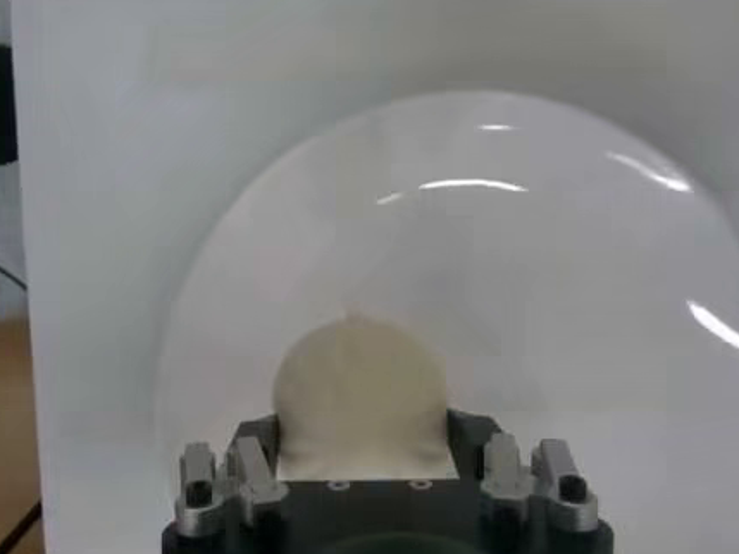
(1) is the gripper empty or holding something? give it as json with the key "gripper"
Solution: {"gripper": "holding something"}
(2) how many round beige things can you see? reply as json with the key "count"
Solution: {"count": 1}
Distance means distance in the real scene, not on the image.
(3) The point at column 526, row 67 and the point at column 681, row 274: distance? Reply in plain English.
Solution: About 13.5 cm, straight-line.
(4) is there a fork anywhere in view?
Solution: no, no fork
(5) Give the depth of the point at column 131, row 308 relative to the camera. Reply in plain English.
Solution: The camera is 29.6 cm from the point at column 131, row 308.
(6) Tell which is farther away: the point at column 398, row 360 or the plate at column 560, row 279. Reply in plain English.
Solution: The plate at column 560, row 279 is the more distant one.
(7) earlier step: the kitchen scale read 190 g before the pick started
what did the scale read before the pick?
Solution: 190 g
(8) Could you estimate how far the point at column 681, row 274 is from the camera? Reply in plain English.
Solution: That's 29.5 cm.
